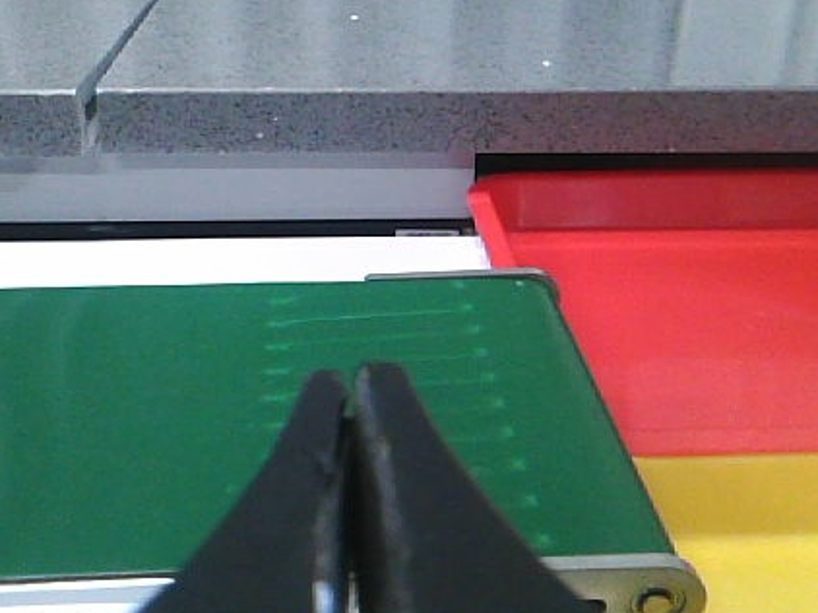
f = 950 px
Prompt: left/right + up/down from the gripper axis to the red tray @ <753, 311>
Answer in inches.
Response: To line the gripper up with the red tray @ <753, 311> in its own frame, it should move 7.9 inches to the right and 6.5 inches down.

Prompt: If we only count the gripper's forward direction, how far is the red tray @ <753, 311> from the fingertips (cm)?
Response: Approx. 34.1 centimeters.

